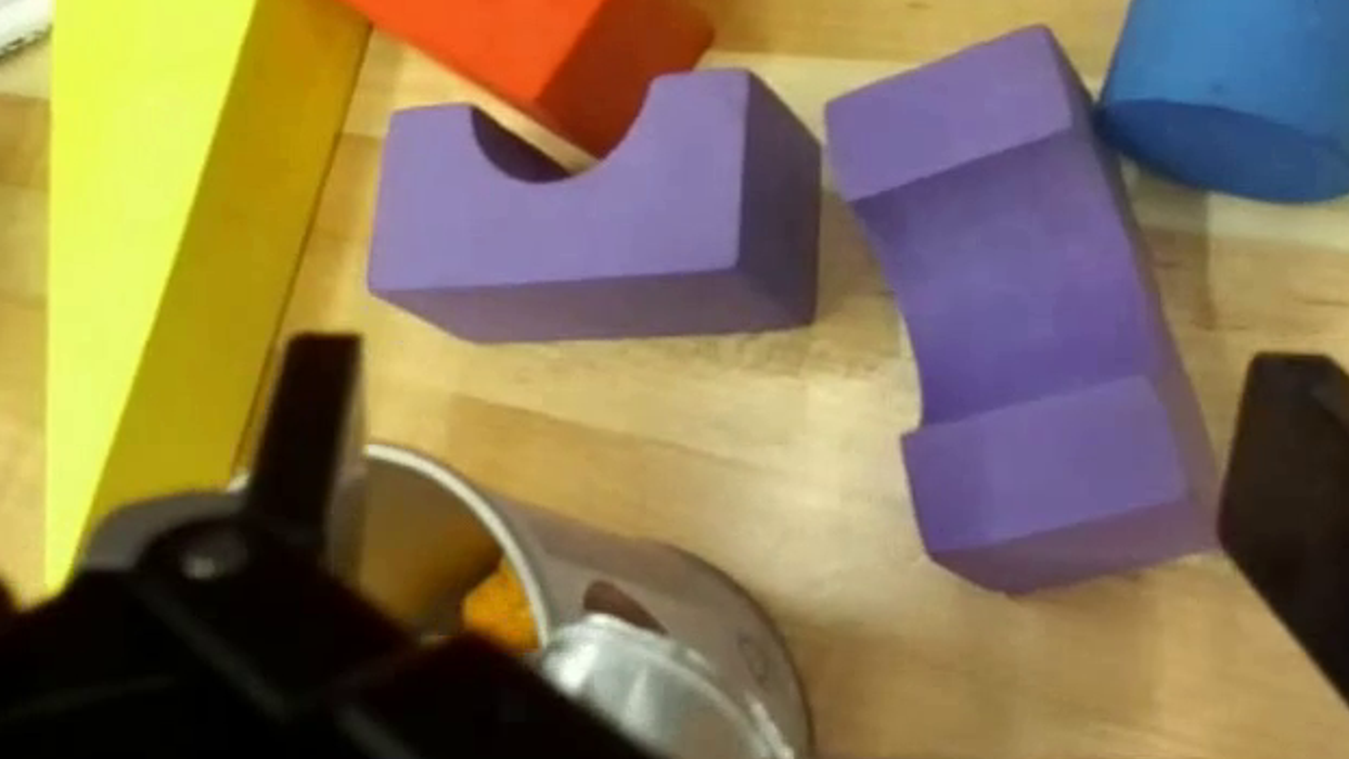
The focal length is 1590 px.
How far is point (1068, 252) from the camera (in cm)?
24.2
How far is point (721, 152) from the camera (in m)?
0.268
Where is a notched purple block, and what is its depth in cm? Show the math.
Location: (1061, 471)
Opposite edges: (942, 60), (1090, 575)
Apparent size = √((1090 - 942)² + (575 - 60)²) = 536 px
Actual size ≈ 8.0 cm
Distance from the camera = focal length × actual size / apparent size = 1590 × 8.0 / 536 = 23.7 cm
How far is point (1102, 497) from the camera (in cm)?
21.5
